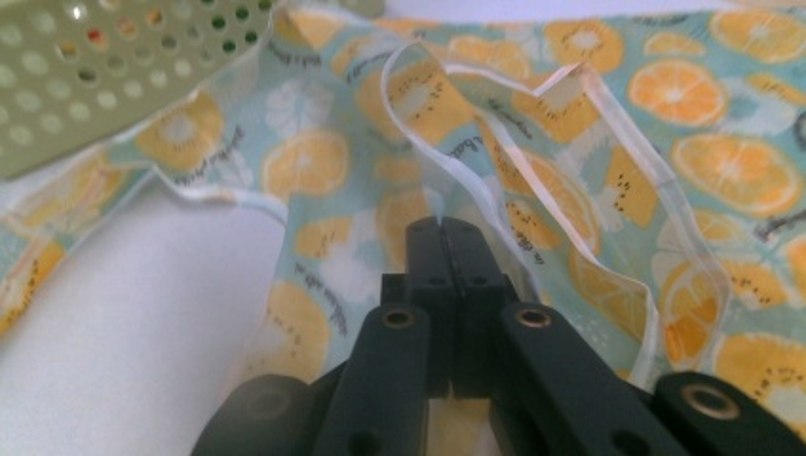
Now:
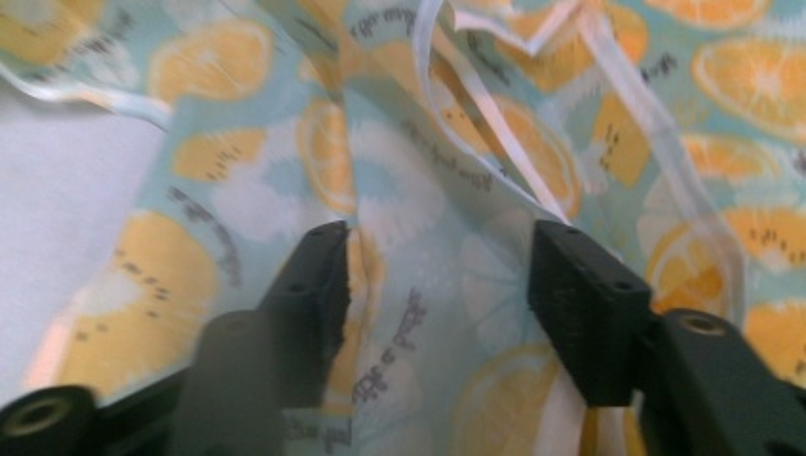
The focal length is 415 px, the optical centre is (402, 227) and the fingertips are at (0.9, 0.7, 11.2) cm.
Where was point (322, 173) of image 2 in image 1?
[396, 250]
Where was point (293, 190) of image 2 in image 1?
[377, 264]
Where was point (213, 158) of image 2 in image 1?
[319, 240]
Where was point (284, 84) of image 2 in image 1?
[361, 181]
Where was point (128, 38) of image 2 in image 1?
[240, 147]
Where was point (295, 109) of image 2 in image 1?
[372, 200]
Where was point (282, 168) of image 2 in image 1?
[367, 247]
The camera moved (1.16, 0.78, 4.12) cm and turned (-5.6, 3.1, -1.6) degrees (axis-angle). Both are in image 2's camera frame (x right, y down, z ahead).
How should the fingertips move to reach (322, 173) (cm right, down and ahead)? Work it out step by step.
In image 1: (396, 250)
Lens distortion: small
Without the rotation = (396, 250) rotated by (5.6, -3.1, 1.6) degrees = (373, 209)
Disparity in x = 373 - 322 = 51 px
Pixels from centre = 373 - 402 = -29 px
Depth = (focal length × move right - pixels from centre × move ahead) / disparity = (415 × 1.16 - (-29) × 4.12) / 51 = (481.4 - (-119.48)) / 51 = 600.88 / 51 = 11.8 cm
Right of the camera = (x - centre x) × depth / focal length = (322 - 402) × 11.8 / 415 = -2.3 cm
Down from the camera = (y - centre y) × depth / focal length = (173 - 227) × 11.8 / 415 = -1.5 cm
Offset = (right, down, depth) - fingertips = (-2.3, -1.5, 11.8) - (0.9, 0.7, 11.2) = (-3.2, -2.2, 0.6) cm
If I closed now, would that point be between the fingertips? no
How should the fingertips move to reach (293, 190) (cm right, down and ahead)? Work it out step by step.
In image 1: (377, 264)
Lens distortion: small
Without the rotation = (377, 264) rotated by (5.6, -3.1, 1.6) degrees = (354, 222)
Disparity in x = 354 - 293 = 61 px
Pixels from centre = 354 - 402 = -48 px
Depth = (focal length × move right - pixels from centre × move ahead) / disparity = (415 × 1.16 - (-48) × 4.12) / 61 = (481.4 - (-197.76)) / 61 = 679.16 / 61 = 11.1 cm
Right of the camera = (x - centre x) × depth / focal length = (293 - 402) × 11.1 / 415 = -2.9 cm
Down from the camera = (y - centre y) × depth / focal length = (190 - 227) × 11.1 / 415 = -1.0 cm
Offset = (right, down, depth) - fingertips = (-2.9, -1.0, 11.1) - (0.9, 0.7, 11.2) = (-3.8, -1.7, -0.1) cm
If I closed now, would that point be between the fingertips? maybe
